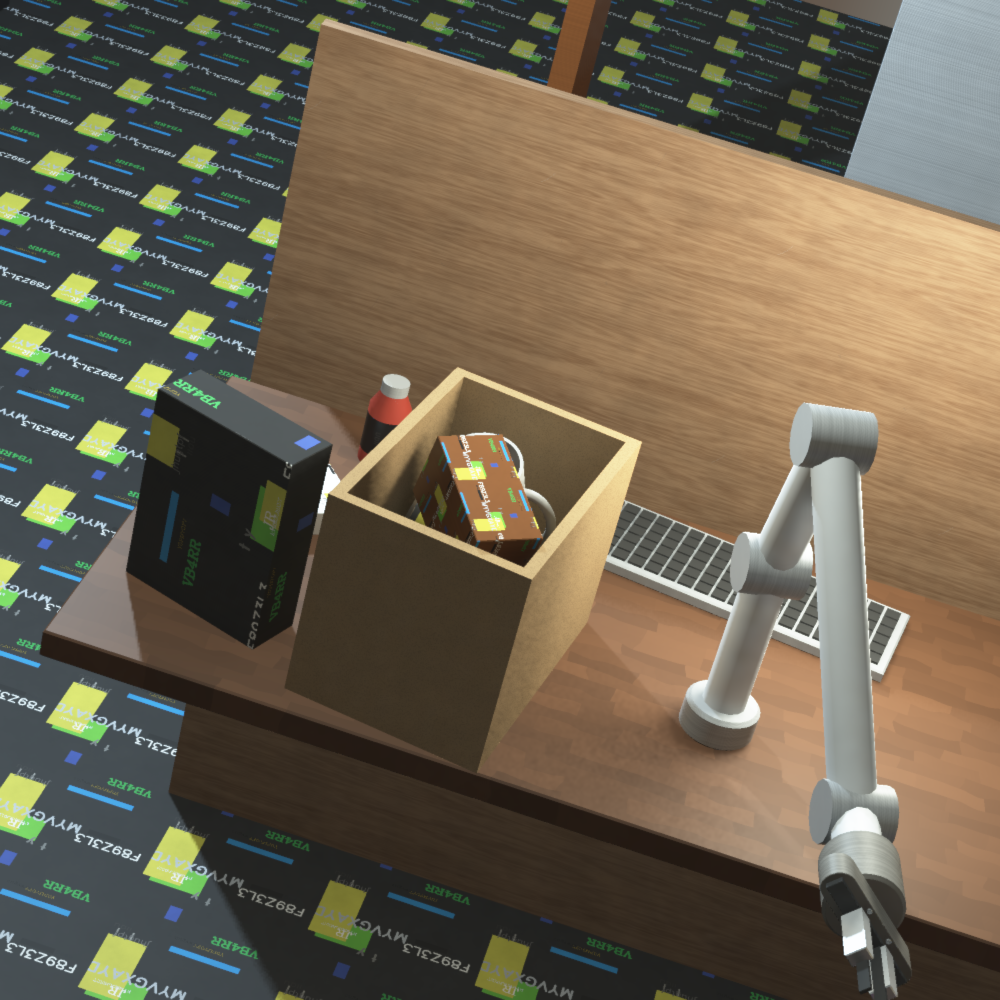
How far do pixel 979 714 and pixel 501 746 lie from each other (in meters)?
0.54

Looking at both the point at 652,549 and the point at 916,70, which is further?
the point at 916,70

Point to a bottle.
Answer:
[385, 412]

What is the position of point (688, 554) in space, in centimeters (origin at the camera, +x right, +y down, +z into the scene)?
(20.2, 5.8, 256.7)

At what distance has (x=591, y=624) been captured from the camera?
2.44 meters

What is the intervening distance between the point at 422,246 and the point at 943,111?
5.034 ft

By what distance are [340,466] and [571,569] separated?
0.43m

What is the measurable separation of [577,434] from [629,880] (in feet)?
3.12

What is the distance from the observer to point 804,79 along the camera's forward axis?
6.06 metres

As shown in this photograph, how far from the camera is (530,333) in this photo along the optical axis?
9.044ft

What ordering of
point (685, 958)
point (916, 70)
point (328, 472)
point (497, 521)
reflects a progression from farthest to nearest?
1. point (916, 70)
2. point (685, 958)
3. point (328, 472)
4. point (497, 521)

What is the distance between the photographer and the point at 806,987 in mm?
3123

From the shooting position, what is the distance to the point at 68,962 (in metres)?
2.90

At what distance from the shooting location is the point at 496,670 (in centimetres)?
213.7

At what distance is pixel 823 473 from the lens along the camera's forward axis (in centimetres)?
209.7

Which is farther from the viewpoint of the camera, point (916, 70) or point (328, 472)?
point (916, 70)

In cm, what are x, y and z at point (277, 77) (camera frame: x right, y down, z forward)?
(-49.4, -93.8, 530.9)

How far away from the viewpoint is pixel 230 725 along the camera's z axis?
312.7 centimetres
